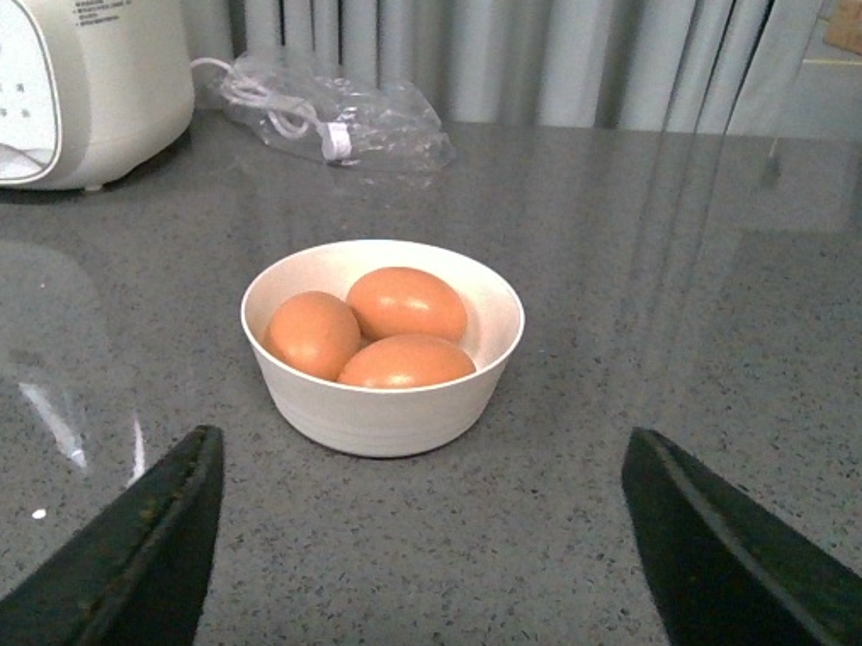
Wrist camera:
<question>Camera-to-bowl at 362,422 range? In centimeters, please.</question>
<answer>25.1 cm</answer>
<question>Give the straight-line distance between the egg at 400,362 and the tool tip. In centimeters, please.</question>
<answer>15.6 cm</answer>
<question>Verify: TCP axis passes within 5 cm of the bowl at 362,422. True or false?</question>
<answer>false</answer>
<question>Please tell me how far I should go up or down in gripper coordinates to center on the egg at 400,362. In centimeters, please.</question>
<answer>down 8.0 cm</answer>
